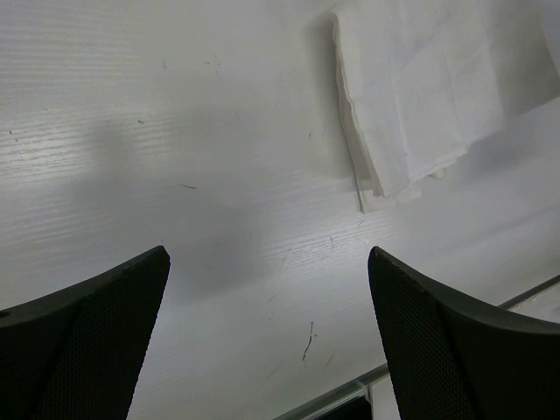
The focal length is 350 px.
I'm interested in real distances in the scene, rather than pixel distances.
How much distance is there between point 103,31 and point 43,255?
156 mm

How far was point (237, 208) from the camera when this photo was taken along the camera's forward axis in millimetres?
288

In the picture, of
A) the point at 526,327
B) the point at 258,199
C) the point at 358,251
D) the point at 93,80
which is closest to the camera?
the point at 526,327

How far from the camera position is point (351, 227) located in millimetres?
343

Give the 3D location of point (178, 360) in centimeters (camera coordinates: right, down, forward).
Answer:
(-8.6, 12.4, 28.7)

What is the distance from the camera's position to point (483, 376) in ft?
0.209

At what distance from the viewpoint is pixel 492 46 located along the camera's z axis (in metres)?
0.315

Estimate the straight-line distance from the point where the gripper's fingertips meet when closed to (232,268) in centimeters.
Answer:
15.2

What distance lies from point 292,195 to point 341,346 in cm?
17.7

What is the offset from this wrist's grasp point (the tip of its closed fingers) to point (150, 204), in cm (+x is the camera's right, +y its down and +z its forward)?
(-9.1, -2.3, 10.8)

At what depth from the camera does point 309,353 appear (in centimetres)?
34.7

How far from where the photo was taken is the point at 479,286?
45.5cm

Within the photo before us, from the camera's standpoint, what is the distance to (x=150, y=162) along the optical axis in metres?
0.252

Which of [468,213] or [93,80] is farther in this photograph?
[468,213]

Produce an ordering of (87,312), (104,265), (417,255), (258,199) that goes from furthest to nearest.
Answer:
(417,255)
(258,199)
(104,265)
(87,312)

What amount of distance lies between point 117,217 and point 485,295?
465mm

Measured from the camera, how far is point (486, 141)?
41.2cm

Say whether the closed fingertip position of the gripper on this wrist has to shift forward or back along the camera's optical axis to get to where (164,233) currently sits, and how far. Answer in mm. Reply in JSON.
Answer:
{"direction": "forward", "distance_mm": 116}

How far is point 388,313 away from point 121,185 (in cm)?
20.5

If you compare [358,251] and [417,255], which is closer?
[358,251]

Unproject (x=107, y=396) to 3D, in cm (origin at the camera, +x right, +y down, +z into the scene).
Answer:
(-4.9, 5.2, 9.6)

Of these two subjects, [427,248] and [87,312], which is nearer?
[87,312]

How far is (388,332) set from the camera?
11.8 cm

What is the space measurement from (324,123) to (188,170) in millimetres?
128

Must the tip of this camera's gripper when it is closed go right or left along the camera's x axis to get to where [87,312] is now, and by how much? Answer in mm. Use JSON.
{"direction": "left", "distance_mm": 43}

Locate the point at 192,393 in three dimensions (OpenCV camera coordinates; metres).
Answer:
(-0.076, 0.158, 0.298)

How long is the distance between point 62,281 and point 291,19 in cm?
26.6
